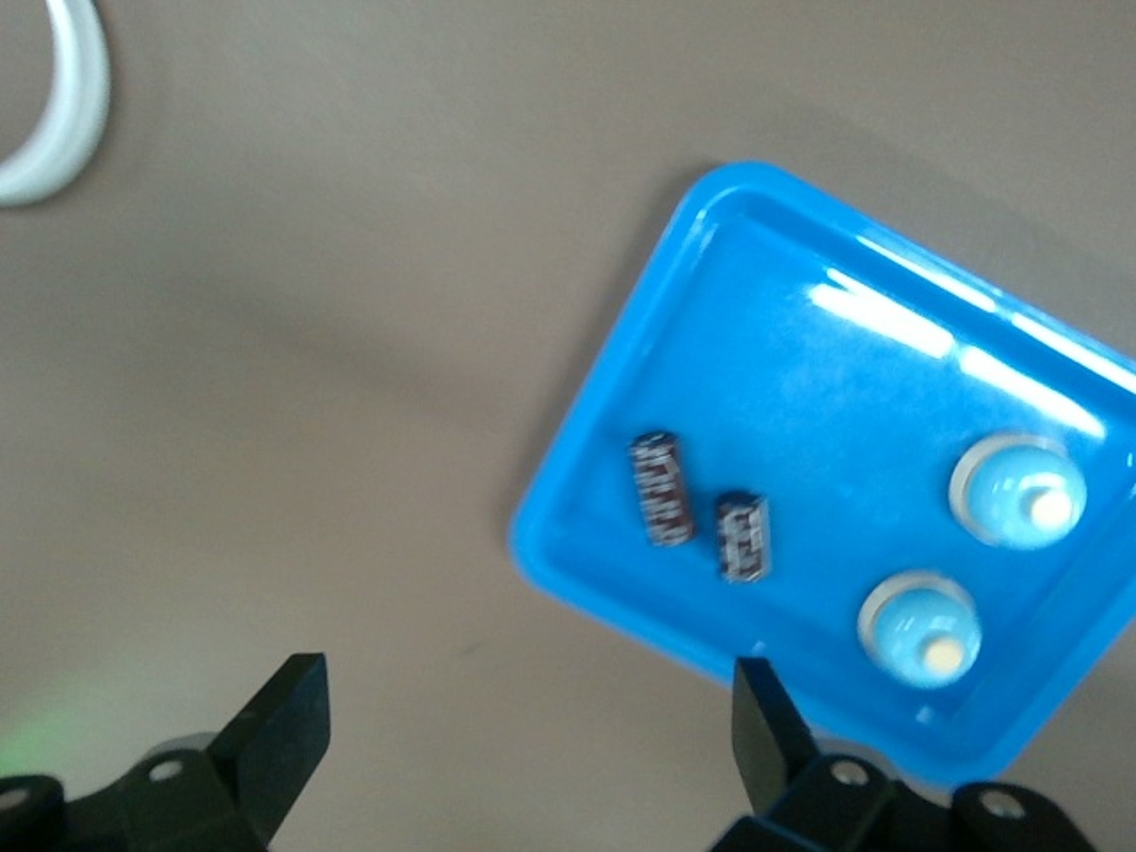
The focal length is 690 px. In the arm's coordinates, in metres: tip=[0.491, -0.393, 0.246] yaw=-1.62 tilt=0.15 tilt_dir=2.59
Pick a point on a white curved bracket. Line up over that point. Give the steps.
White curved bracket: pixel (64, 137)
Where the gripper would land: (584, 455)
Gap right in the image ≈ -0.285 m
Gap up in the image ≈ 0.179 m
Image right, in the arm's axes = (cos(yaw), sin(yaw)) = (cos(-1.62), sin(-1.62)) = (-0.049, -0.999)
Image up, in the arm's axes = (-sin(yaw), cos(yaw)) = (0.999, -0.049)
Move = gap right × image right + gap up × image up = -0.285 × (-0.049, -0.999) + 0.179 × (0.999, -0.049) = (0.193, 0.276) m
Target = tip + move = (0.491, -0.393) + (0.193, 0.276) = (0.684, -0.117) m
Distance to move = √(0.193² + 0.276²) = 0.337 m
Lined up already (within 0.02 m)? 0.337 ≥ 0.02, so no
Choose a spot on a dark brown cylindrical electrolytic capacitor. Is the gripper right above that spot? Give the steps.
Dark brown cylindrical electrolytic capacitor: pixel (661, 483)
Where the gripper would land: (584, 455)
Gap right in the image ≈ 0.044 m
Gap up in the image ≈ -0.014 m
Image right, in the arm's axes = (cos(yaw), sin(yaw)) = (cos(-1.62), sin(-1.62)) = (-0.049, -0.999)
Image up, in the arm's axes = (-sin(yaw), cos(yaw)) = (0.999, -0.049)
Move = gap right × image right + gap up × image up = 0.044 × (-0.049, -0.999) + (-0.014) × (0.999, -0.049) = (-0.016, -0.043) m
Target = tip + move = (0.491, -0.393) + (-0.016, -0.043) = (0.475, -0.436) m
Distance to move = √((-0.016)² + (-0.043)²) = 0.046 m
Lined up (within 0.02 m)? 0.046 ≥ 0.02, so no
